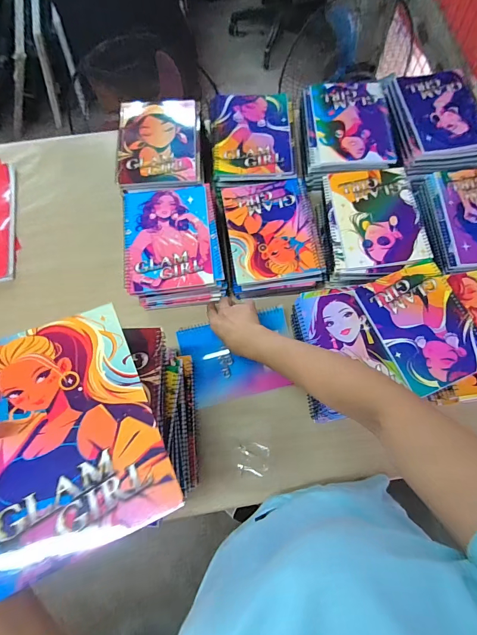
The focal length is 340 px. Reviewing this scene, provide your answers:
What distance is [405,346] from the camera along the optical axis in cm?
50.6

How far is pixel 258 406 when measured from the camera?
1.952ft

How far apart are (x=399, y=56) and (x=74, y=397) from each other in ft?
7.072

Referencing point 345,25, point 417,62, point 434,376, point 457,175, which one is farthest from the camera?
point 417,62

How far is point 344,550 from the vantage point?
226 mm

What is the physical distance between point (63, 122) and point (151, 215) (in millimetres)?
2216

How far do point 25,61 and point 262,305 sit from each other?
89.14 inches

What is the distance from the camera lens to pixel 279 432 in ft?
1.932

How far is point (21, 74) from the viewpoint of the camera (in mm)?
2047

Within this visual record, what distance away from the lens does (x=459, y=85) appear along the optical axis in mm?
719

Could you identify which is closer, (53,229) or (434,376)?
(434,376)

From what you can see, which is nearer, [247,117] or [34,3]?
[247,117]

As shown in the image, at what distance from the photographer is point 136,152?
2.307ft

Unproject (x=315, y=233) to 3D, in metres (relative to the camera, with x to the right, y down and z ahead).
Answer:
(0.145, -0.150, 0.619)

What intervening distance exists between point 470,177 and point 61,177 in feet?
2.852

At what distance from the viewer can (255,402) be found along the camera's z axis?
1.956 ft

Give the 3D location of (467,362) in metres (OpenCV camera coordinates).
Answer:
(0.359, 0.071, 0.493)

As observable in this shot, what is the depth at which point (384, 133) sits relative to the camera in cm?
68.1

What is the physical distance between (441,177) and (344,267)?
10.94 inches

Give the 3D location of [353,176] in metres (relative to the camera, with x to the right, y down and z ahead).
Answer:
(0.221, -0.262, 0.638)

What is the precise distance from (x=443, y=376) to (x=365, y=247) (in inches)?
9.85

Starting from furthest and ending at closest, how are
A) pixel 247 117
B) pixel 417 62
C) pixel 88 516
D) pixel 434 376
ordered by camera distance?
pixel 417 62, pixel 247 117, pixel 434 376, pixel 88 516

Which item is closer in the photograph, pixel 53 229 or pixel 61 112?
pixel 53 229
